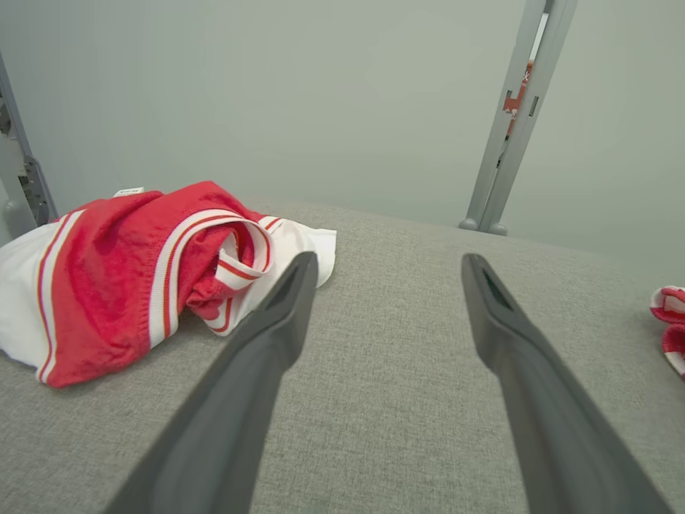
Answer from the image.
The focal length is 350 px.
Prompt: Please compute the straight-line distance between point 167,285 and point 106,430.
[A] 5.7in [B] 3.3in
Response: [B]

Prompt: Is distance camera to point 106,430 smaller than 4in?
[A] Yes [B] No
Response: [B]

Prompt: What's the range from the camera to point 167,285?
[A] 8.9in [B] 41.0in [C] 19.1in
Response: [A]

Prompt: In this image, which is closer: point 68,432 or point 362,126?
[A] point 362,126 [B] point 68,432
Response: [B]

Prompt: How far is point 431,179 from where the picture was taken?
[A] 16.4in [B] 27.4in
Response: [B]

